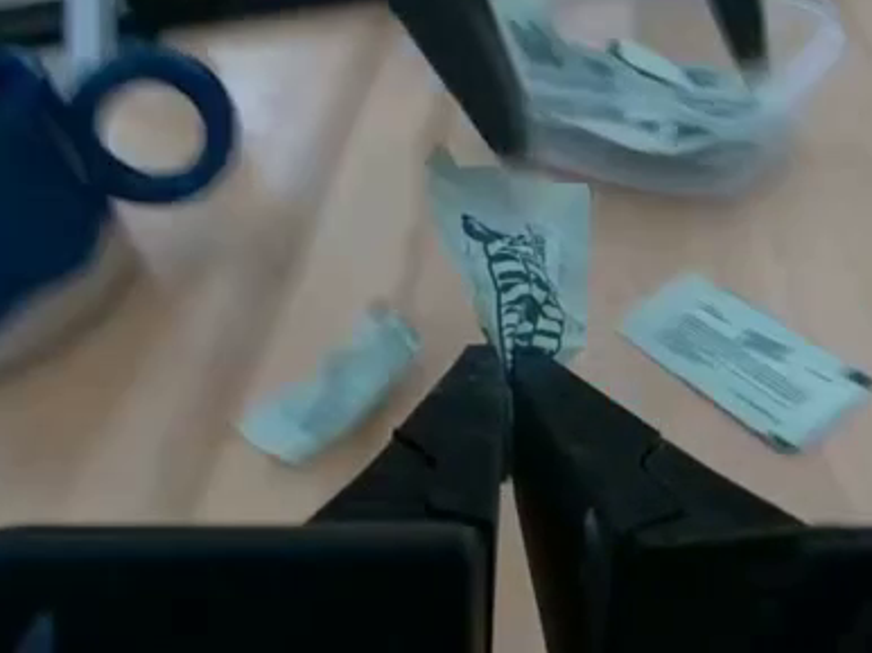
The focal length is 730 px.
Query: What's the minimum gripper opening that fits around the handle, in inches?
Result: 2.3in
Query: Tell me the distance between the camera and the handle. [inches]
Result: 10.7in
